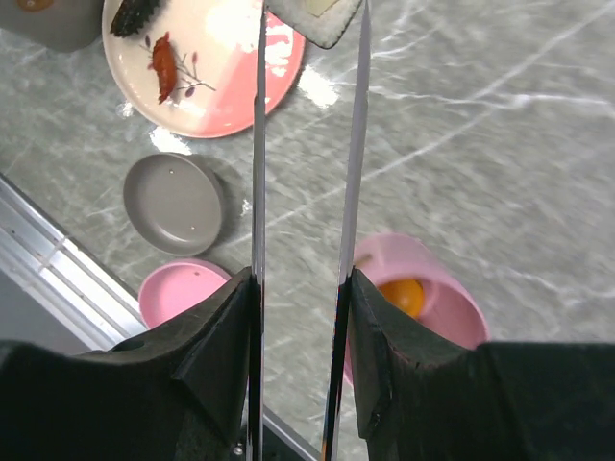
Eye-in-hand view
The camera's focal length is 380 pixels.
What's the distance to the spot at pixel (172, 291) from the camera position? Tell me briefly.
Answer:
Seen from the camera, the spot at pixel (172, 291) lies at a depth of 0.420 m.
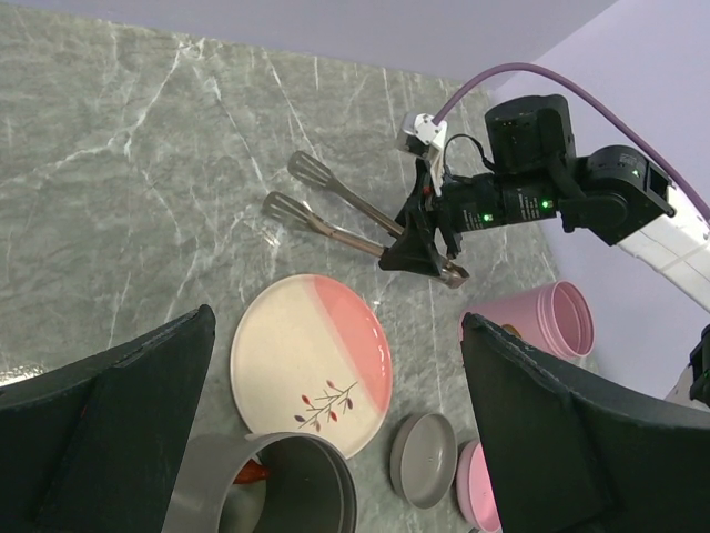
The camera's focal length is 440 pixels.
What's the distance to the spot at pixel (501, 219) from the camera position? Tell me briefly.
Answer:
Seen from the camera, the spot at pixel (501, 219) lies at a depth of 0.446 m.
